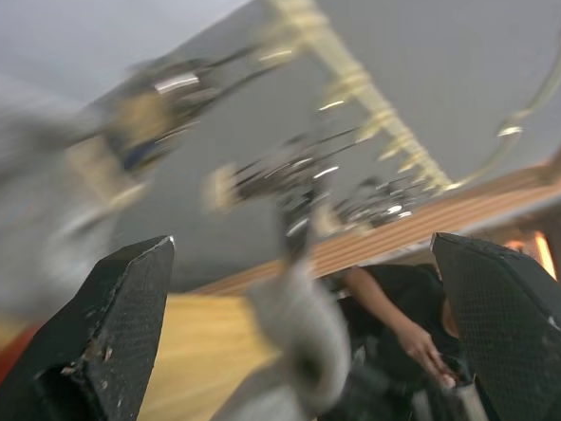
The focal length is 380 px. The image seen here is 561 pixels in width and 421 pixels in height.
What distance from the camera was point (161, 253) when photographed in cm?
9.5

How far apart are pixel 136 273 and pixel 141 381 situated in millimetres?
22

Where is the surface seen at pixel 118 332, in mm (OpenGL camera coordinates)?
(-29, -22, -66)

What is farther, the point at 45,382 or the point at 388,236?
the point at 388,236

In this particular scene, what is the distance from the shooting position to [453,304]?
9.4 cm

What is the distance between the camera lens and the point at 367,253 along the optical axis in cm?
52.4

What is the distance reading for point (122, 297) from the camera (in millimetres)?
69

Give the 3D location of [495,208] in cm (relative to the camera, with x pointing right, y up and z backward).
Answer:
(27.1, 0.3, -47.2)

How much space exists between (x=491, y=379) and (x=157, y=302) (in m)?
0.075

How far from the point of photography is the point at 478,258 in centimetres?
8.4

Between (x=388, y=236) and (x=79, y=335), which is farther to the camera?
(x=388, y=236)

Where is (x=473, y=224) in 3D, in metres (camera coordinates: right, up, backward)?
(0.249, -0.018, -0.483)

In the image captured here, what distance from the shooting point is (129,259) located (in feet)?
0.258

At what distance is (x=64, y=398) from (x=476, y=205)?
51.2 cm

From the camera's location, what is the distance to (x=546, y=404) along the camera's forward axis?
6.2cm

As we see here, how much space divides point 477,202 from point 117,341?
0.504m

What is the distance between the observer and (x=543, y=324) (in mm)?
63

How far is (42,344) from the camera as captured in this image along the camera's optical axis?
60mm
